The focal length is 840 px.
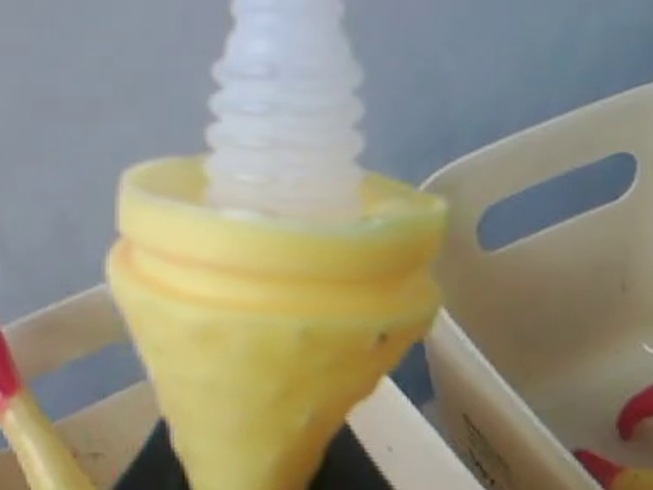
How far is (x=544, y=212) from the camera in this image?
41.0 centimetres

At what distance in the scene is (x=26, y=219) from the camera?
1.414 ft

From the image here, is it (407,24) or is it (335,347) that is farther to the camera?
(407,24)

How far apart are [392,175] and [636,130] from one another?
17.3 cm

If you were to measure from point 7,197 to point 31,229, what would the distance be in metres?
0.02

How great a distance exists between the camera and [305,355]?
8.4cm

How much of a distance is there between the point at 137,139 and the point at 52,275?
3.62 inches

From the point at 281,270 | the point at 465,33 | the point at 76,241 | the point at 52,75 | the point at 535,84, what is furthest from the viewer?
the point at 535,84

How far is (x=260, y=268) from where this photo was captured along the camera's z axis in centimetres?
8.2

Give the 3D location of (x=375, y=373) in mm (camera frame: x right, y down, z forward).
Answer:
(5, 14, 91)

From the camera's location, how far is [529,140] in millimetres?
360

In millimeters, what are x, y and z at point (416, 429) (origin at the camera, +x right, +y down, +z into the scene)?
(26, 54, 252)

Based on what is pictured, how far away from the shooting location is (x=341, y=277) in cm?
8.5

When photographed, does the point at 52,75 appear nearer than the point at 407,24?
Yes

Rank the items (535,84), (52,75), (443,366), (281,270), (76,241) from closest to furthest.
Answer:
(281,270) < (443,366) < (52,75) < (76,241) < (535,84)

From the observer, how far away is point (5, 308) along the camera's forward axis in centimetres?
45.4

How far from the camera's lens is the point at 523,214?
1.339 ft

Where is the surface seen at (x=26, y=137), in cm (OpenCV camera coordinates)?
(-14.7, -5.3, 40.4)

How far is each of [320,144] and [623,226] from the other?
1.108 feet

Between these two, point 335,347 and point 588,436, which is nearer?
point 335,347

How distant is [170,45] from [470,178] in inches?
6.39

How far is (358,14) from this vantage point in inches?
17.44

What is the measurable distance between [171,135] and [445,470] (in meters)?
0.26
